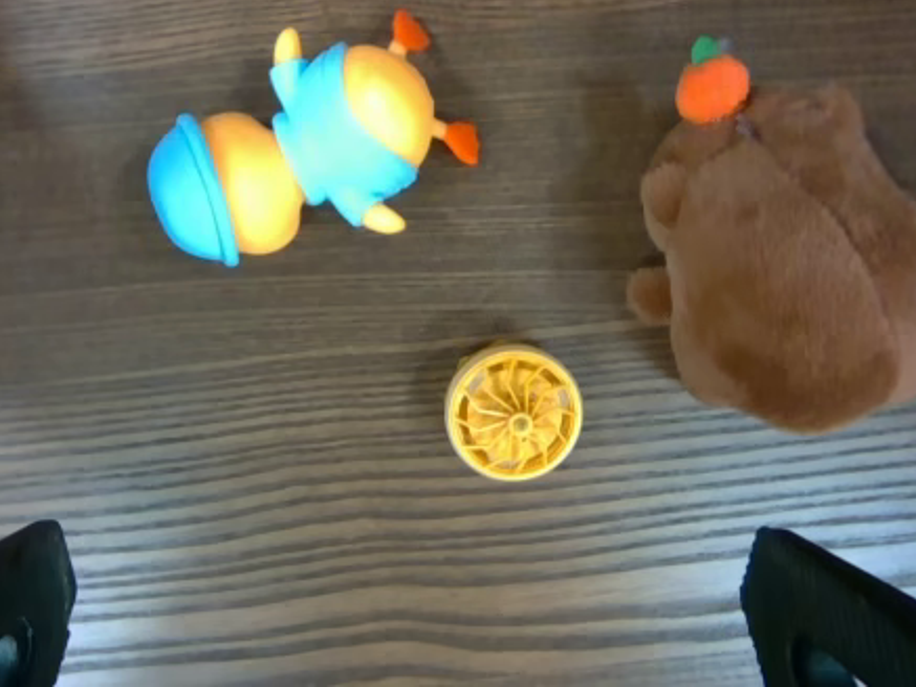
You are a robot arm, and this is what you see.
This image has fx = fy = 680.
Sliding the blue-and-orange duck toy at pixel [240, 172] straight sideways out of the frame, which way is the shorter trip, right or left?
left
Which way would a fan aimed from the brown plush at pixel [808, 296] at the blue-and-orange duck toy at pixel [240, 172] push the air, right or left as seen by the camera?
left
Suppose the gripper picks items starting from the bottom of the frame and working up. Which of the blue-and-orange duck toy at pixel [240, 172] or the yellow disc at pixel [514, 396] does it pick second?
the blue-and-orange duck toy
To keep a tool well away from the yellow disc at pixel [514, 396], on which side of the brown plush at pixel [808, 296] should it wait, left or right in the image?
right
